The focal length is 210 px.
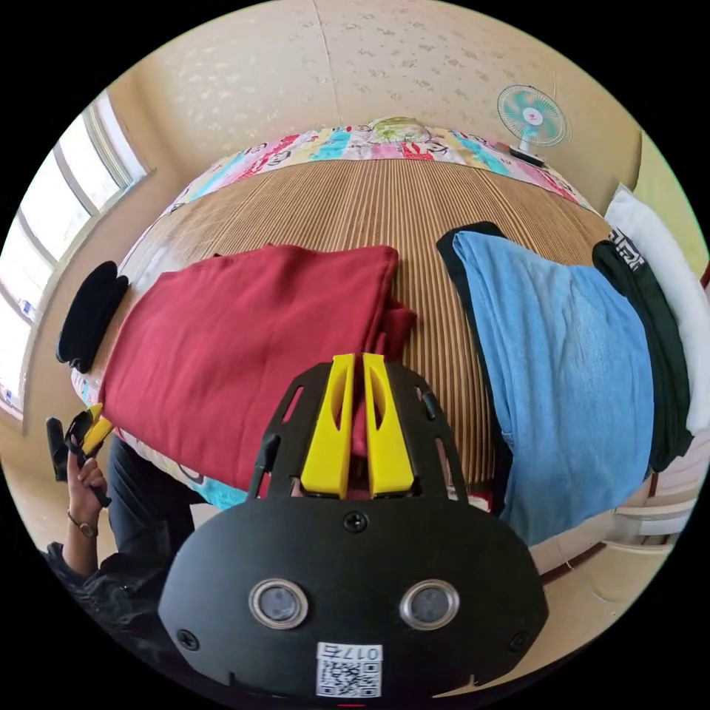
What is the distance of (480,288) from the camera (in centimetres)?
18.4

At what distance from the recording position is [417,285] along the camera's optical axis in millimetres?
294

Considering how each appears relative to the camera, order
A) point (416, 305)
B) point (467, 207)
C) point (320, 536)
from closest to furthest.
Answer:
1. point (320, 536)
2. point (416, 305)
3. point (467, 207)

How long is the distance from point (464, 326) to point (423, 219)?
0.885 feet

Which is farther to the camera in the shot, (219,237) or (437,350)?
(219,237)

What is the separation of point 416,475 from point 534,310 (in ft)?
0.651

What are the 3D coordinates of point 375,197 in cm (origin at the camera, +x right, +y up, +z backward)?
(5.4, 39.9, -41.3)

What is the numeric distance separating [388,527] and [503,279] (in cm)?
23.4

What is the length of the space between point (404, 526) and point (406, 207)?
0.530 m

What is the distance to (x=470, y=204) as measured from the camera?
14.89 inches

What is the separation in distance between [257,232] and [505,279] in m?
0.491

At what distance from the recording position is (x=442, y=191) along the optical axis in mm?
408

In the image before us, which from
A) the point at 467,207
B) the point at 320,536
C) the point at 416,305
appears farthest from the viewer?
the point at 467,207

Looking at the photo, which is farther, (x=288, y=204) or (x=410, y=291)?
(x=288, y=204)

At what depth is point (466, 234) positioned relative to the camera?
201 millimetres

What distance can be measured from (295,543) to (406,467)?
0.139ft

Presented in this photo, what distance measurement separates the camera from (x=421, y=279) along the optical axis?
0.299m

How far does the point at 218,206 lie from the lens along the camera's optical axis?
53.4 centimetres

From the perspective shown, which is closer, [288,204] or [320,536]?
[320,536]

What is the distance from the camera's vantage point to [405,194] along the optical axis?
41.1 cm

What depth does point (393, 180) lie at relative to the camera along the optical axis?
450 mm

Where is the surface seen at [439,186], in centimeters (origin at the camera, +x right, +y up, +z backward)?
(24.0, 48.7, -42.4)

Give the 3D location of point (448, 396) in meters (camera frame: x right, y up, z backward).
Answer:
(0.113, -0.042, -0.229)
